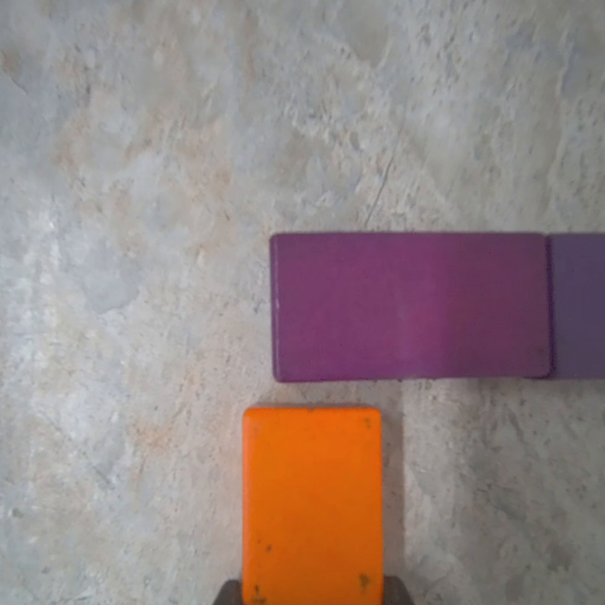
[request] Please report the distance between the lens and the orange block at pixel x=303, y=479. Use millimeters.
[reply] Approximately 86 millimeters.
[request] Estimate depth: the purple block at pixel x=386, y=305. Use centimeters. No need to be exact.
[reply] Approximately 9 centimeters.
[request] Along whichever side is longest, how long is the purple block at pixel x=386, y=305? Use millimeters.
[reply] Approximately 61 millimeters.
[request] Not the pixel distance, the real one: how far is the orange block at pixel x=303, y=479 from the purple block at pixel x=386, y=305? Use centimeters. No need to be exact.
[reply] Approximately 4 centimeters.
